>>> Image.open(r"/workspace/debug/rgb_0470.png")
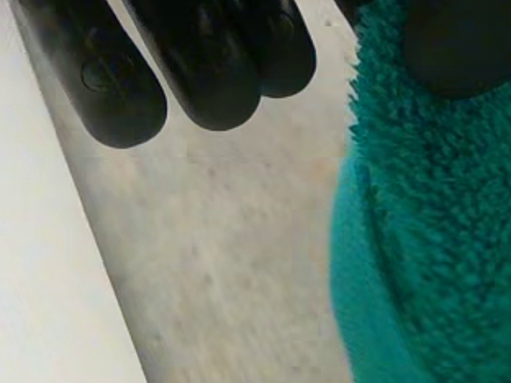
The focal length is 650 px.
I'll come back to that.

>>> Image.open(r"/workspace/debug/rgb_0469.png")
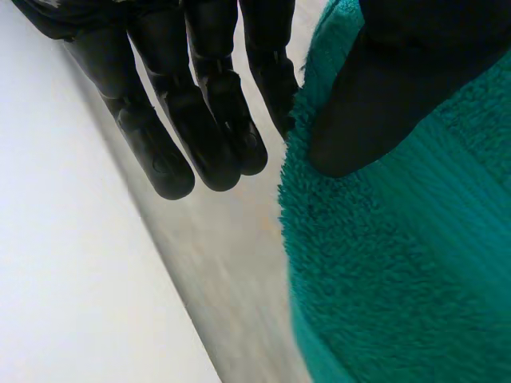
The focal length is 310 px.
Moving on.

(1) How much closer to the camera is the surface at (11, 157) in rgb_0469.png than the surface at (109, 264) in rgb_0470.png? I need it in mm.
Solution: 219
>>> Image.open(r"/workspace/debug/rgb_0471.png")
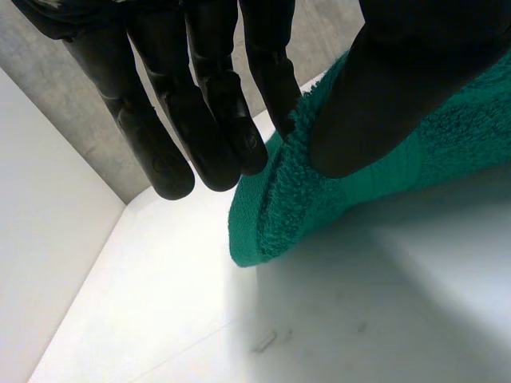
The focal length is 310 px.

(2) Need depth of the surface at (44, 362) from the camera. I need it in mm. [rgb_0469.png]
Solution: 377
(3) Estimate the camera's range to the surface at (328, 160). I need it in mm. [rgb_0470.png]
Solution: 634
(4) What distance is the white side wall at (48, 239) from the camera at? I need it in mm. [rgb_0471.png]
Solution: 443
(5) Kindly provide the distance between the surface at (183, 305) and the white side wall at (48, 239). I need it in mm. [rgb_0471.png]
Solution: 311
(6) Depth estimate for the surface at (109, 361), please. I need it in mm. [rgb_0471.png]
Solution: 246
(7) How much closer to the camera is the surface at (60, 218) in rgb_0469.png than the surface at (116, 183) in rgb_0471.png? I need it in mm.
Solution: 198
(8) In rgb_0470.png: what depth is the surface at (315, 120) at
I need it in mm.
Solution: 648
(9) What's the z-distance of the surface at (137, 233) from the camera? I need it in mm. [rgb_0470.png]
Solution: 715
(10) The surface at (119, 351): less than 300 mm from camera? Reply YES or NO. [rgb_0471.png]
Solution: YES
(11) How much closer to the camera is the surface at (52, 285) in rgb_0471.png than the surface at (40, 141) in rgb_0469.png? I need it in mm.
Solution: 170
